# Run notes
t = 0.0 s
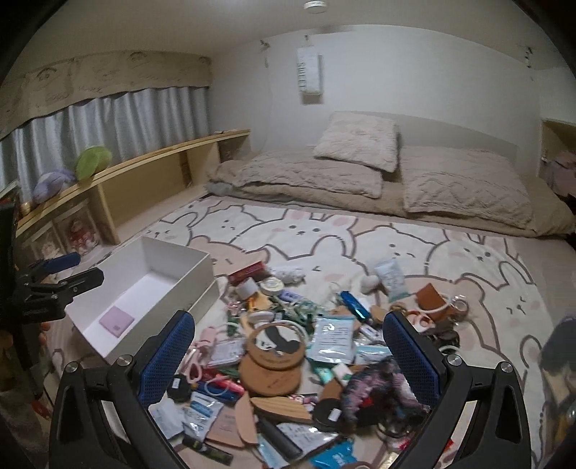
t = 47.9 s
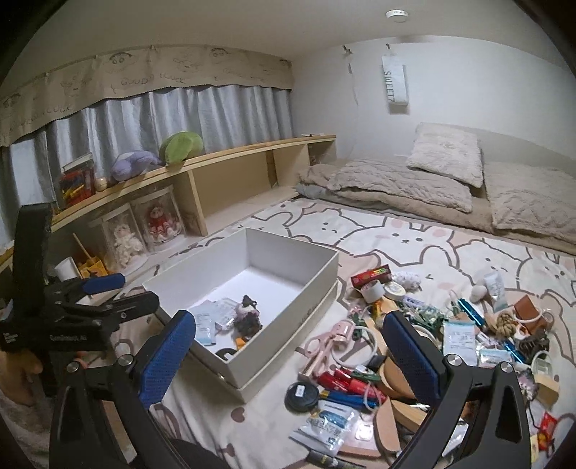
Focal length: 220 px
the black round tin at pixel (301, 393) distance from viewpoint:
10.8 inches
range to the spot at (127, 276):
22.8 inches
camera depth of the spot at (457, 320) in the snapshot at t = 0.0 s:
13.4 inches
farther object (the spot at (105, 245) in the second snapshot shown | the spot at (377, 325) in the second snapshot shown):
the spot at (105, 245) in the second snapshot shown
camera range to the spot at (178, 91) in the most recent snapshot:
29.9 inches
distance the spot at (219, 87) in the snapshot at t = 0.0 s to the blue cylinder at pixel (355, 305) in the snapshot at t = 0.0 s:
62.6 inches
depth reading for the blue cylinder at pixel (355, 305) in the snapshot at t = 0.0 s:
16.3 inches
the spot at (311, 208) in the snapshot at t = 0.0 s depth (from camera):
35.3 inches
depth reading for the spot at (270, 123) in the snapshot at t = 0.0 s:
49.0 inches
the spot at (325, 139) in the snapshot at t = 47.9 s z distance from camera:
49.4 inches
